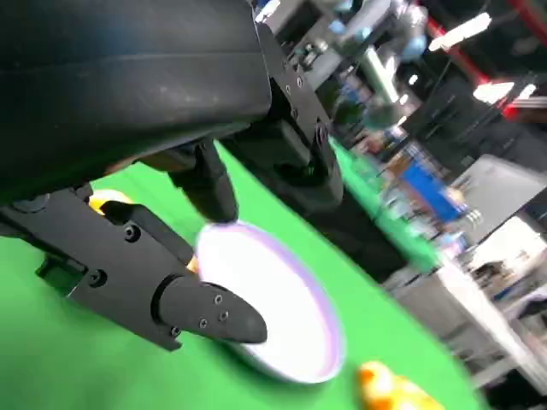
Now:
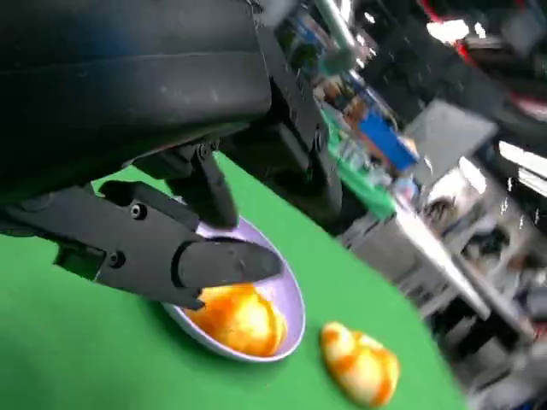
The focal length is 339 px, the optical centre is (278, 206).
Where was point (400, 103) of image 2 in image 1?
[446, 158]
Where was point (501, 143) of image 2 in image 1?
out of view
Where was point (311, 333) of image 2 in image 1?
[348, 370]
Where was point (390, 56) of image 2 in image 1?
[434, 114]
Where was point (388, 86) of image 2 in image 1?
[433, 141]
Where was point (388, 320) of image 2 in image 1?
[431, 374]
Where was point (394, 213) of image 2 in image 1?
[438, 266]
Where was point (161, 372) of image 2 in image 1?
[199, 375]
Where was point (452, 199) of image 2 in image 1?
[504, 262]
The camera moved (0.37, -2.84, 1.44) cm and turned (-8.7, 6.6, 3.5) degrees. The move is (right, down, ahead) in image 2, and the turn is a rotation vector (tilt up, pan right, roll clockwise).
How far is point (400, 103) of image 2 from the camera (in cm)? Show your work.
Match in image 1: (446, 158)
Lens distortion: small
Without the rotation = (446, 158) rotated by (8.7, -6.6, -3.5) degrees = (400, 99)
Parallax in y = 99 - 103 = -4 px, too small to triangulate
Estimated depth ≈ 222.1 cm
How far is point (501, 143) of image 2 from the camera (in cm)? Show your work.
Match in image 1: out of view, so can't triangulate
Estimated depth ≈ 476.5 cm
